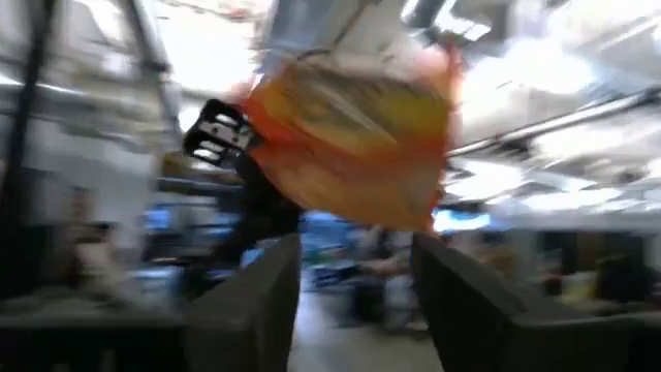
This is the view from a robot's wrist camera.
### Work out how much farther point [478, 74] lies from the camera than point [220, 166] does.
Approximately 2.53 metres

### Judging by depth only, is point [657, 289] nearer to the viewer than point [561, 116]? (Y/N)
Y

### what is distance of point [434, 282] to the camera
Approximately 0.09 metres

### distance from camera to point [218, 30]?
Approximately 2.89 metres

